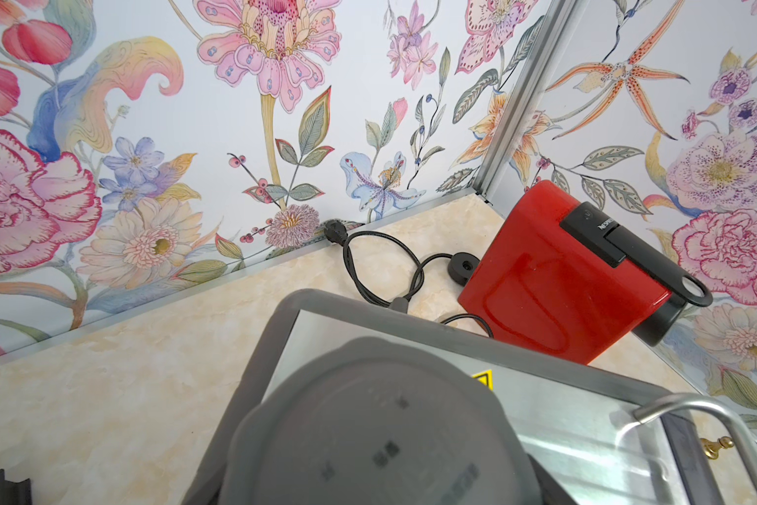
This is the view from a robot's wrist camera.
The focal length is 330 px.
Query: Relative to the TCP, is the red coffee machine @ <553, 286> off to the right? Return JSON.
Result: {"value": true}
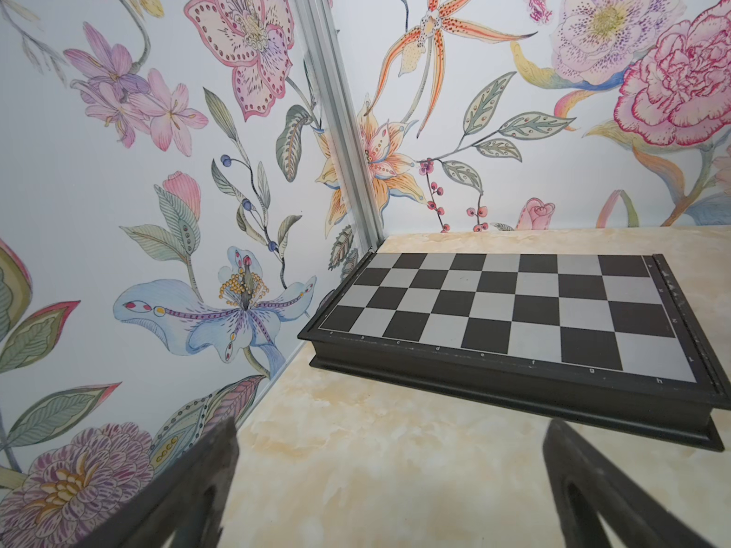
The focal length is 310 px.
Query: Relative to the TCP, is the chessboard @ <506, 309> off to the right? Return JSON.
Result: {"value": true}
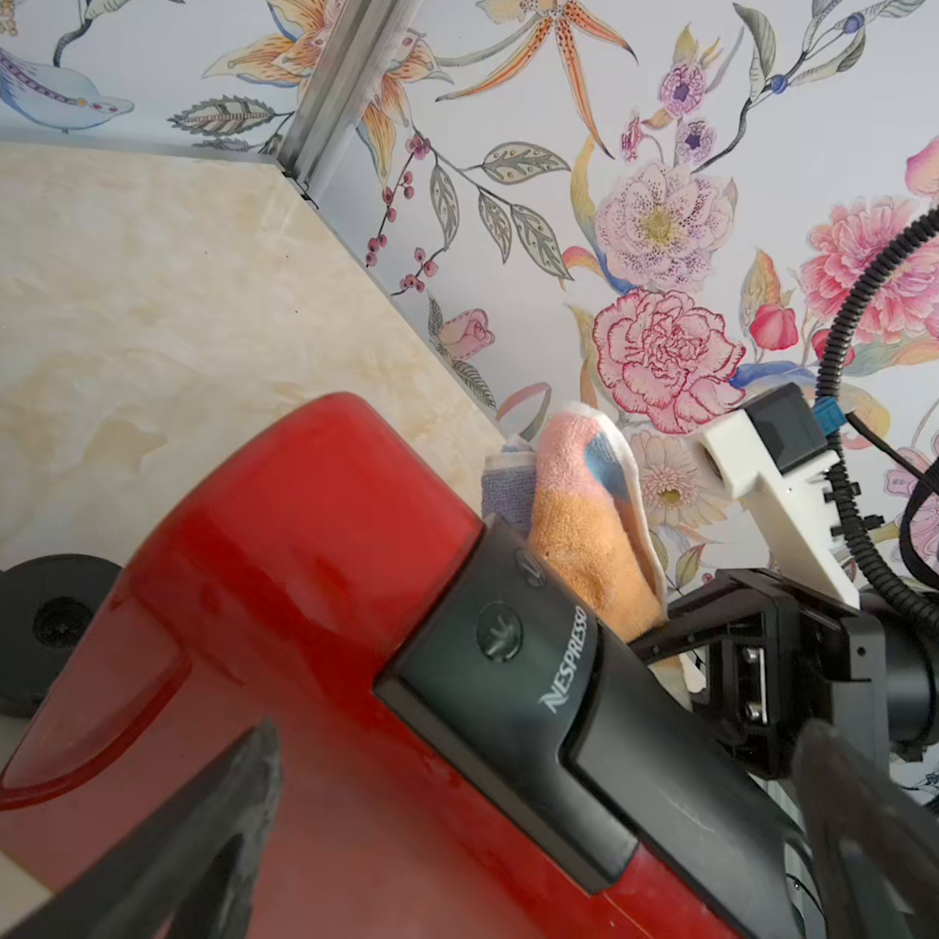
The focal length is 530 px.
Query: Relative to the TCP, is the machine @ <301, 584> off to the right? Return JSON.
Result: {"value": false}
